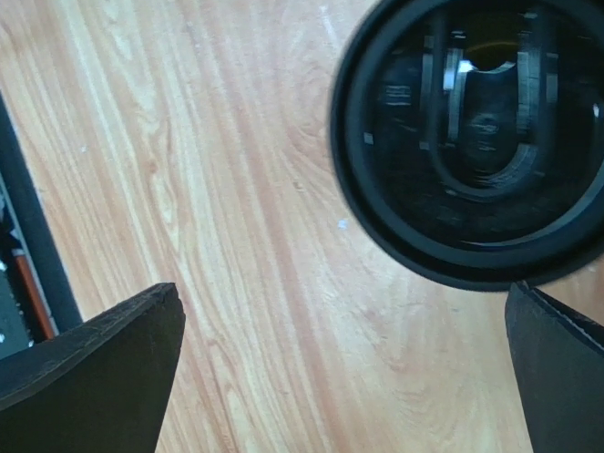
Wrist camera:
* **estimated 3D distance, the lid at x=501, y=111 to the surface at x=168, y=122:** 7.5 inches
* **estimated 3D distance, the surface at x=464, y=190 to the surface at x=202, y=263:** 7.1 inches
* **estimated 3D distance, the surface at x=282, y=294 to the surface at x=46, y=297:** 5.8 inches
